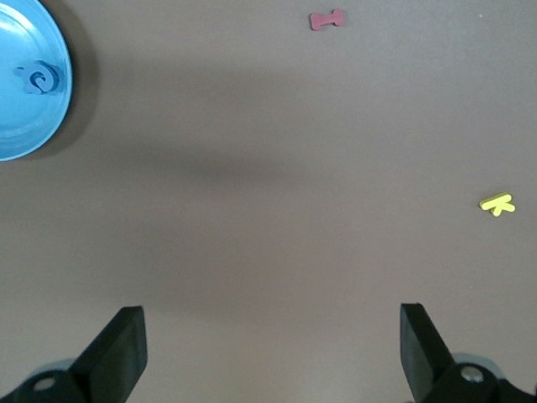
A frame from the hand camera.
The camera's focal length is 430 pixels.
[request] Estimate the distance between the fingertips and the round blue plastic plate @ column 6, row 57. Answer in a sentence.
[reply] The distance separating the round blue plastic plate @ column 6, row 57 from the fingertips is 443 millimetres.
